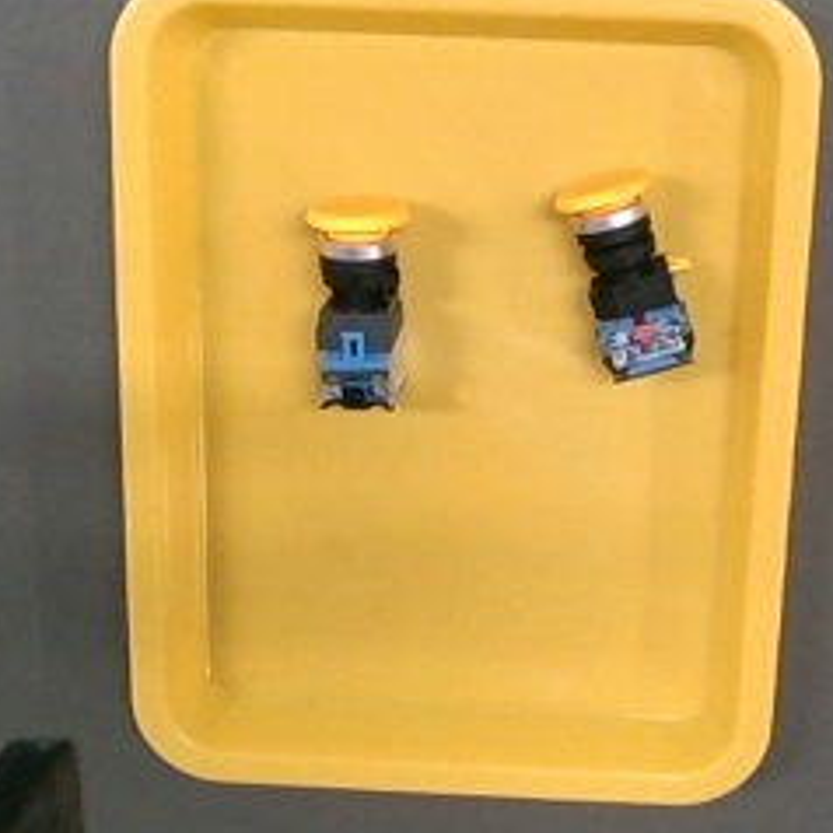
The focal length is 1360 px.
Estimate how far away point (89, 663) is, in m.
0.595
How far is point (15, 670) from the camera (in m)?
0.597
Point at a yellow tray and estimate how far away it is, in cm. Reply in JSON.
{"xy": [467, 586], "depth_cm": 57.8}
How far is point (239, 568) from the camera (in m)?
0.579
